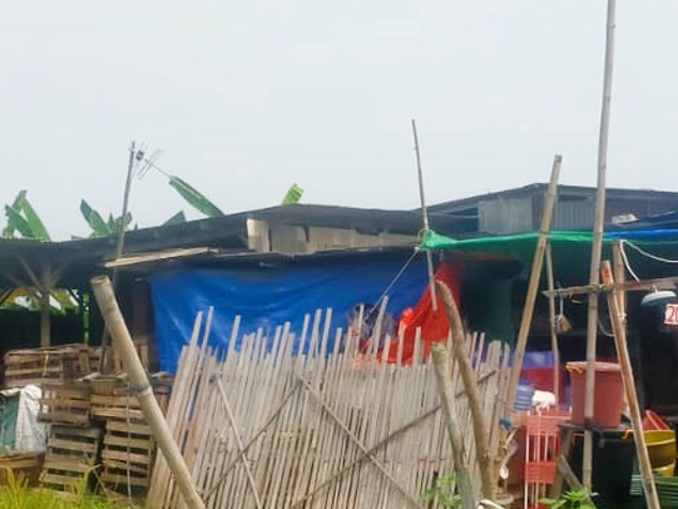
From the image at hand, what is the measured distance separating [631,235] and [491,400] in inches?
135

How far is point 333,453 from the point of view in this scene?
32.9 ft

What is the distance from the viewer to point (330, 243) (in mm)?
16392

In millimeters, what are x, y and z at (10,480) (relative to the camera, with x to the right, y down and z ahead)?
(-3080, 2139, 12864)

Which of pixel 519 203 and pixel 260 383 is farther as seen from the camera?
pixel 519 203

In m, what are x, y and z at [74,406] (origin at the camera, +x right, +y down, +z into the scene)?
(-2.54, 1.48, 13.19)

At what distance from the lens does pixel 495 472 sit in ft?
15.4

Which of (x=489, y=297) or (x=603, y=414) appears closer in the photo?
(x=603, y=414)

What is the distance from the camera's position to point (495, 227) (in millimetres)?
15491

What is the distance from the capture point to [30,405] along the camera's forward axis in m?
13.6

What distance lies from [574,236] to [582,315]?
2.43 m

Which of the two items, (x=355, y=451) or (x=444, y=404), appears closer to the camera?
(x=444, y=404)

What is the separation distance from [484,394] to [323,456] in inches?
59.2

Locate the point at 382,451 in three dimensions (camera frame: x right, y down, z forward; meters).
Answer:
(0.32, 1.43, 9.74)

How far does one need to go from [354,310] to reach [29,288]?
21.2ft

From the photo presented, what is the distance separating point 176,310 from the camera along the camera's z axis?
15.3 meters

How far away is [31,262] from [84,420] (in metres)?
4.09

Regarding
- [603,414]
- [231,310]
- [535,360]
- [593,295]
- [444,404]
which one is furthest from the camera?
[231,310]

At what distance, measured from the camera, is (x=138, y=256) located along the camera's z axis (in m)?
16.4

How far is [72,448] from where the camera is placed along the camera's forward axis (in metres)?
13.0

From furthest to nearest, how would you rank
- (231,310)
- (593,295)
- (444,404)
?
(231,310), (593,295), (444,404)

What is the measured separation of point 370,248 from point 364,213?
3281 mm

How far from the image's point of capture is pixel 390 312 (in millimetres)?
13192
